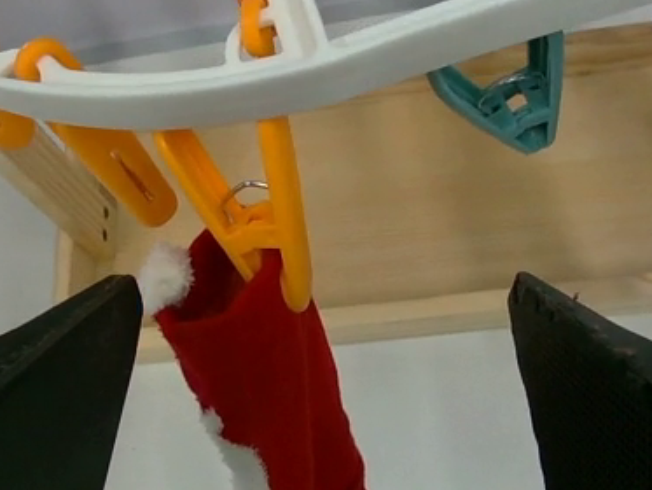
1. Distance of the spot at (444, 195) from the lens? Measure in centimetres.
about 58.6 centimetres
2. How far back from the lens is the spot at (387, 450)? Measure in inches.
about 20.5 inches
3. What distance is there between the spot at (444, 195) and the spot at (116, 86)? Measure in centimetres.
about 47.6 centimetres
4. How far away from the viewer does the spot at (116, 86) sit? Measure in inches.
about 5.2 inches
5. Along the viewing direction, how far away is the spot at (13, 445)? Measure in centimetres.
about 9.4 centimetres
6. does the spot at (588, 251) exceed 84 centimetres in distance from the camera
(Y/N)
N
